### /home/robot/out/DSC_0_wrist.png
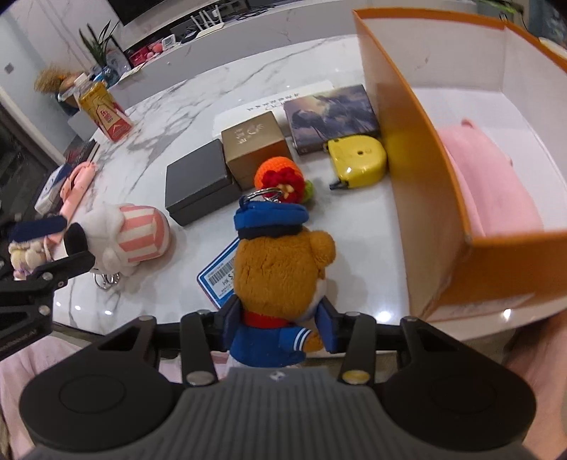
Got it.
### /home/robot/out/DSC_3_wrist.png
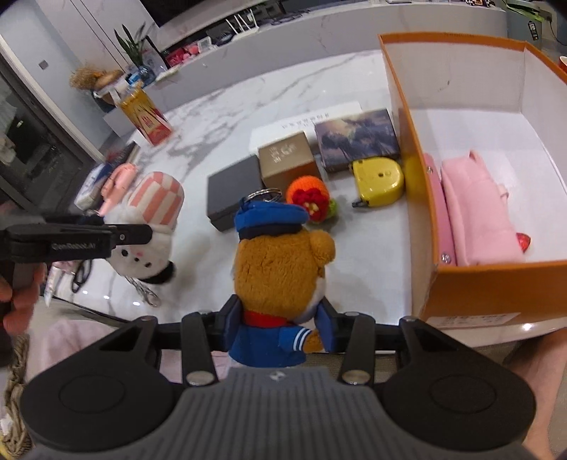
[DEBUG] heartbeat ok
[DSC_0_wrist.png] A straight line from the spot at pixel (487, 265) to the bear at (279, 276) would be 8.7 cm long.
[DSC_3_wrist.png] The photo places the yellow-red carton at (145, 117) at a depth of 47.6 cm.
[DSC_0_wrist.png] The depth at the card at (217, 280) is 19.6 cm.
